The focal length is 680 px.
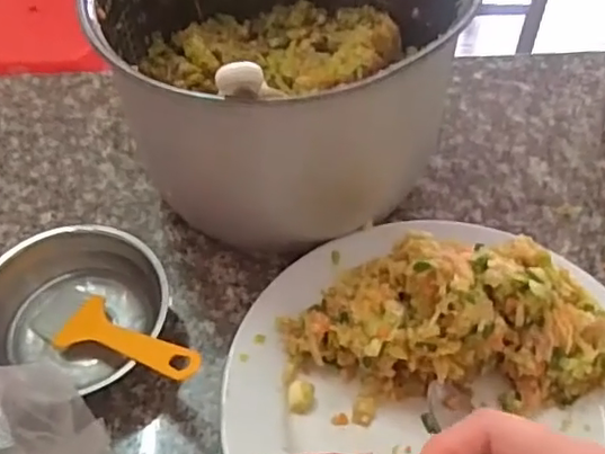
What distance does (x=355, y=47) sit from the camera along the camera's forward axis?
0.458 m

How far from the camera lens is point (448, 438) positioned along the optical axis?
27.4cm

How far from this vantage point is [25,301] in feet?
1.392

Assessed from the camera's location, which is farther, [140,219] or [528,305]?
[140,219]

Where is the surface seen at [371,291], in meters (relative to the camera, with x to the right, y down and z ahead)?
(0.039, 0.037, 0.388)

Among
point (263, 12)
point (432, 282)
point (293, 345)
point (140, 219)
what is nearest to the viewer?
point (432, 282)

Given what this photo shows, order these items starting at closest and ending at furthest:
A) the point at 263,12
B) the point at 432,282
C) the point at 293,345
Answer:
the point at 432,282, the point at 293,345, the point at 263,12

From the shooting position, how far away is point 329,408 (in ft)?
1.293

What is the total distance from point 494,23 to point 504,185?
1.388m

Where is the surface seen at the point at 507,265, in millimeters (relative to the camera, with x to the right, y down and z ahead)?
(111, 21, 376)

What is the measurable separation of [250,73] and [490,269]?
0.546 ft

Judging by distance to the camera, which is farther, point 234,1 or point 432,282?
point 234,1

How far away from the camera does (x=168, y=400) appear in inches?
16.09

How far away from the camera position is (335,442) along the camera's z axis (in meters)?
0.380

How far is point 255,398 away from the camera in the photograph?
0.389 meters

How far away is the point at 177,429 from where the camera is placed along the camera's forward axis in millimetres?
401

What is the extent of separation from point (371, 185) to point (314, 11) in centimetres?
17.7

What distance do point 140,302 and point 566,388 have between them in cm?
26.2

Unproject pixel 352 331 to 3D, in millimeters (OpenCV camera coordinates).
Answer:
(27, 59, 381)

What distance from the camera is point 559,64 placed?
1.940 ft

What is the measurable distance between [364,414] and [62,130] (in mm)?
340

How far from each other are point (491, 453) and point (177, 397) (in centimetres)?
21.1

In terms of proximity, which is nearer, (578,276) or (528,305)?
(528,305)
